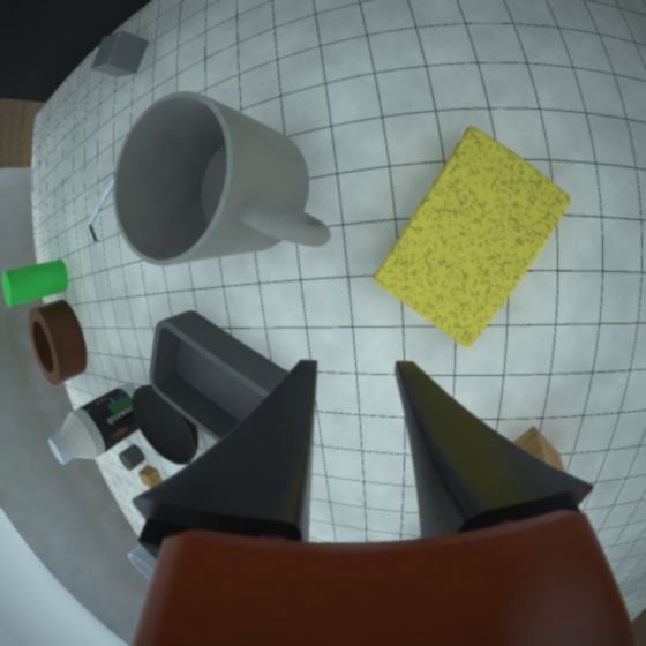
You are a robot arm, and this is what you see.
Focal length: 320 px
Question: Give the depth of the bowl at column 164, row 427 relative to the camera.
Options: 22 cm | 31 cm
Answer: 31 cm

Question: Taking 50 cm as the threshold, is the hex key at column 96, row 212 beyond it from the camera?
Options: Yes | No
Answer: No

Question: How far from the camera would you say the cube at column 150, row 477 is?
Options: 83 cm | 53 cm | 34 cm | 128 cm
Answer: 34 cm

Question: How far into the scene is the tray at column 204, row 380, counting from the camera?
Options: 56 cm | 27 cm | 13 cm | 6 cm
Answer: 27 cm

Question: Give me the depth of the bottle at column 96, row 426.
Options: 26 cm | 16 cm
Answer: 26 cm

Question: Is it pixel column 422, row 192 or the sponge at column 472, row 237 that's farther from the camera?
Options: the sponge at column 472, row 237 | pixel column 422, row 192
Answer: pixel column 422, row 192

